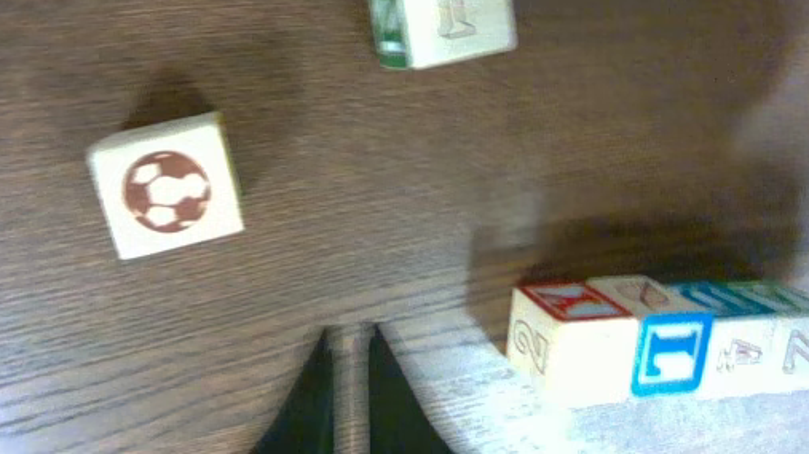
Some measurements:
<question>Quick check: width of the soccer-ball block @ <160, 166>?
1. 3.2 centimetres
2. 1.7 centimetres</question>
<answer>1. 3.2 centimetres</answer>
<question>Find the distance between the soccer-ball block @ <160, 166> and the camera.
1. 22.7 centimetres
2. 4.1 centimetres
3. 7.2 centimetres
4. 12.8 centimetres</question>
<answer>4. 12.8 centimetres</answer>
